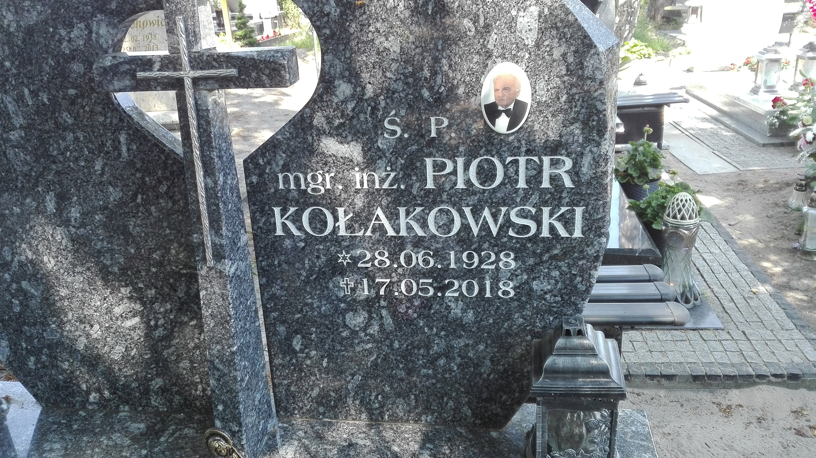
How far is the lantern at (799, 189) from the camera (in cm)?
311.1
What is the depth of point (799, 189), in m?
3.052
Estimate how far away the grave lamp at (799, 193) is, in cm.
311.1
